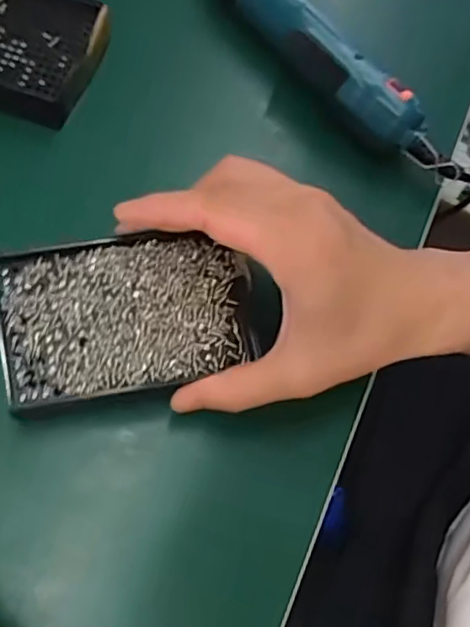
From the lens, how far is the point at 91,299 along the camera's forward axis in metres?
0.303

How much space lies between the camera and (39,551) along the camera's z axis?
274mm

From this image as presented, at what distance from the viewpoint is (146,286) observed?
12.33 inches

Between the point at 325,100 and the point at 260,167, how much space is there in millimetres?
121

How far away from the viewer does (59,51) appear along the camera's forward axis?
0.396 m

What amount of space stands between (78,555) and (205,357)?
12.7 centimetres

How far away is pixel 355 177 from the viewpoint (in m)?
0.429

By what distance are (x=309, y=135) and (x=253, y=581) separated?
29.6 cm

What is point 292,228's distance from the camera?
272 millimetres

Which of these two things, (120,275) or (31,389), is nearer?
(31,389)

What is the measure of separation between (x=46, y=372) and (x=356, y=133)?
0.259 m

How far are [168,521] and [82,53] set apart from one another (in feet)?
0.990

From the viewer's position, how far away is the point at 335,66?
39.3cm

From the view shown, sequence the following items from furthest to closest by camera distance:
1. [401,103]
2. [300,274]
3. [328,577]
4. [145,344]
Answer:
1. [328,577]
2. [401,103]
3. [145,344]
4. [300,274]

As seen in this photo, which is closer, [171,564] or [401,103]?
[171,564]

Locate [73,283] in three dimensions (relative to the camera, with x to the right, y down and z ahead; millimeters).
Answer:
(-90, -14, 305)

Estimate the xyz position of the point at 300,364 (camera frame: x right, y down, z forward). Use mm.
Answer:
(29, 27, 283)

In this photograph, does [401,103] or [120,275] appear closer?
[120,275]

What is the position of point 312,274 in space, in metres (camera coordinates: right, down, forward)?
(0.032, -0.015, 0.274)

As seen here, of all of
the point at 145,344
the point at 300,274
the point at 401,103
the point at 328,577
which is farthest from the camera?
the point at 328,577

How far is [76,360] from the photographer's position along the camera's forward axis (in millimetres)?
287

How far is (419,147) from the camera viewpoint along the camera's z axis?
1.305 ft
